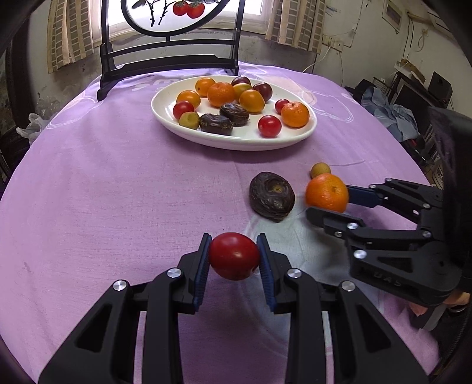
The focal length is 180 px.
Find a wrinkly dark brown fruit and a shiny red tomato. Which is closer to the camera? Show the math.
Wrinkly dark brown fruit: at (271, 193), depth ~ 15.6 cm
Shiny red tomato: at (182, 107), depth ~ 21.4 cm
Compare the depths: 15.6 < 21.4
Closer to the camera: wrinkly dark brown fruit
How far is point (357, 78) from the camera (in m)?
0.933
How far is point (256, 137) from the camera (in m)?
0.229
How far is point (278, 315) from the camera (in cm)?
11.1
